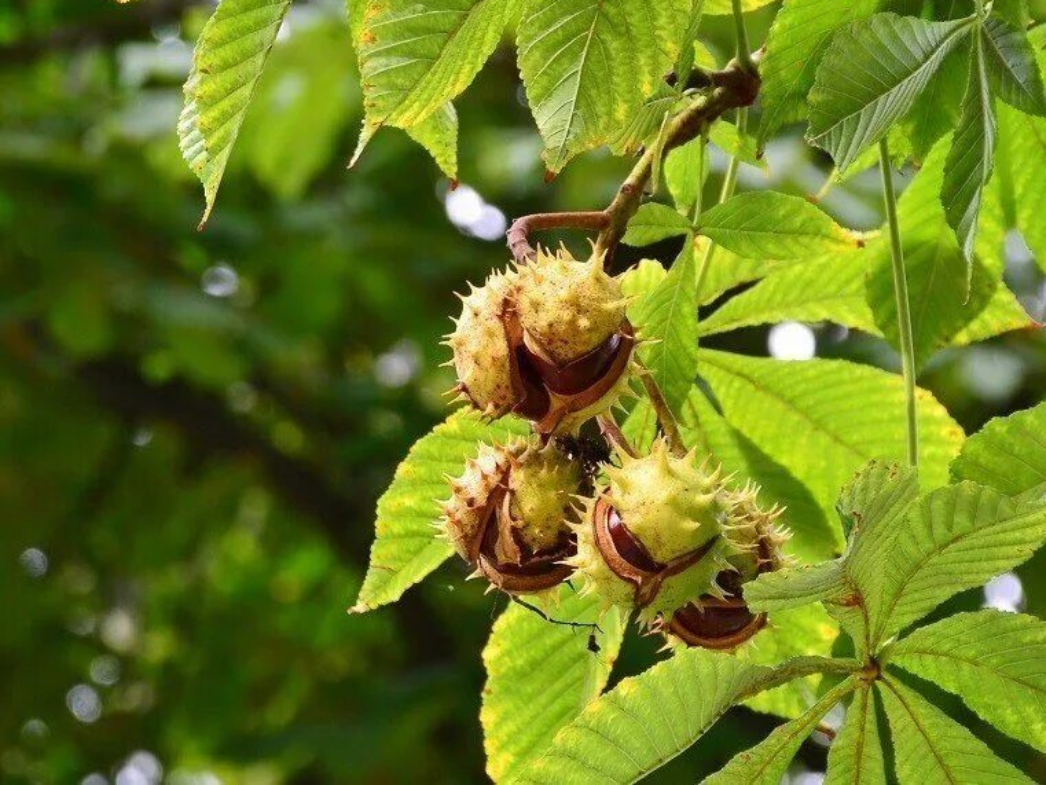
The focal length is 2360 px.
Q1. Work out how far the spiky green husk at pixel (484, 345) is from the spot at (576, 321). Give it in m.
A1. About 0.030 meters apart.

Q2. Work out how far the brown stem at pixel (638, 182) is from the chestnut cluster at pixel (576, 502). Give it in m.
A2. About 0.106 meters apart.

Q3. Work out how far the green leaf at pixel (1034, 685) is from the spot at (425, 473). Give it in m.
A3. About 0.251 meters apart.

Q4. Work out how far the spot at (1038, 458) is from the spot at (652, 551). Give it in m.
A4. About 0.121 meters apart.

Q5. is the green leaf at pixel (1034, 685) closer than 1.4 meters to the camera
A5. Yes.

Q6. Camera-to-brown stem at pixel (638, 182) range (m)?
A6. It's roughly 0.764 meters from the lens.

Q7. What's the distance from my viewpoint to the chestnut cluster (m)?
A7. About 0.752 meters from the camera.

